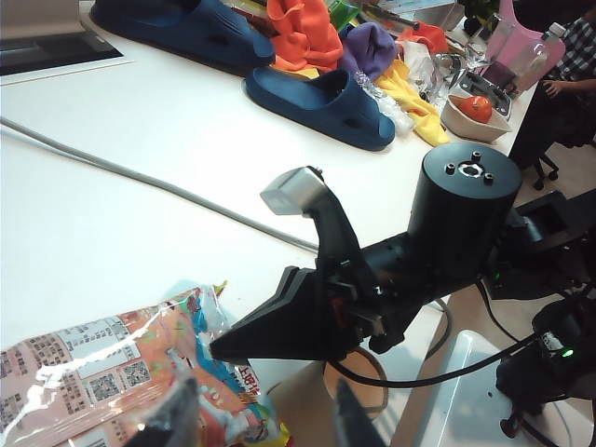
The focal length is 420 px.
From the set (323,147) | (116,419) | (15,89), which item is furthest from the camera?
(323,147)

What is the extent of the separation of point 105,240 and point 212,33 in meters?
0.405

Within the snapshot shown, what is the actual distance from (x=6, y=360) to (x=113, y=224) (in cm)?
20.6

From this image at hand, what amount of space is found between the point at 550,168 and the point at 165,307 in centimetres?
332.2

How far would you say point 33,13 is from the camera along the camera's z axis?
0.547 m

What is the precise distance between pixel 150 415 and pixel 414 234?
19.8 centimetres

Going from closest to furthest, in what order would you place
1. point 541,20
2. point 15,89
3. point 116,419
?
point 116,419 < point 15,89 < point 541,20

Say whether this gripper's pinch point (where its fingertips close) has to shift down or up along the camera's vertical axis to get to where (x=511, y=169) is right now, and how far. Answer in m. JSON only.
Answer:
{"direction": "up", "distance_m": 0.072}

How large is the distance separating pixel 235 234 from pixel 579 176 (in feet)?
11.040

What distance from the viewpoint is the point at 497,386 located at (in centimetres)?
50.1

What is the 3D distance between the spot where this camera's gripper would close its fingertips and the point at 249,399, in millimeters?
182

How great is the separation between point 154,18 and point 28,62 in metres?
0.207

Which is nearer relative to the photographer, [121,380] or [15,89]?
[121,380]

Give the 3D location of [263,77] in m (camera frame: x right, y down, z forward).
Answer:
(-0.069, -0.237, 0.682)

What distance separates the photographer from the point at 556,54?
47.40 inches

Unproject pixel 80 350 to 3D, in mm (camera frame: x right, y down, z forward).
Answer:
(-121, 68, 229)

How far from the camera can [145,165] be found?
48.1 cm

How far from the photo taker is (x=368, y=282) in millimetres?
269

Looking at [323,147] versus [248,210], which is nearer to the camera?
[248,210]

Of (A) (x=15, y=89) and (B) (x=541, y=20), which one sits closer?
(A) (x=15, y=89)

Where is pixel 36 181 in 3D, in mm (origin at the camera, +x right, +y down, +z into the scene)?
(-256, -41, 404)

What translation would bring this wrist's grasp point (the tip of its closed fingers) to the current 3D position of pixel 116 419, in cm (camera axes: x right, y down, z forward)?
(-8.7, 6.2, 12.2)

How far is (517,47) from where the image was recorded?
47.23 inches

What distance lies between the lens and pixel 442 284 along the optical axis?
0.300 metres

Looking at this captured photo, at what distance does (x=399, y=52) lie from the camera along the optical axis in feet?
3.305

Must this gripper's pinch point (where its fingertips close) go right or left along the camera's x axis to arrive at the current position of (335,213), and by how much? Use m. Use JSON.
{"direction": "right", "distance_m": 0.029}

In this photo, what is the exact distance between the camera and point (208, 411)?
24.0 cm
